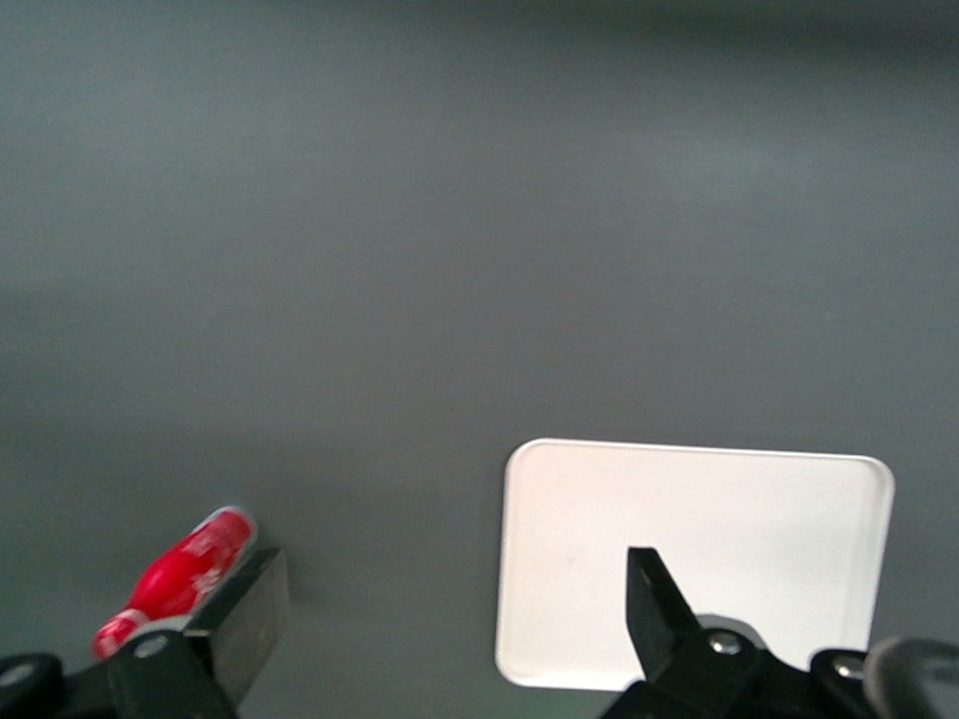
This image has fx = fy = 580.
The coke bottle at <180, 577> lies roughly 41.3 cm from the fingertips.
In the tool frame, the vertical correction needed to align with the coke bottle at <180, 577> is 16.3 cm down.
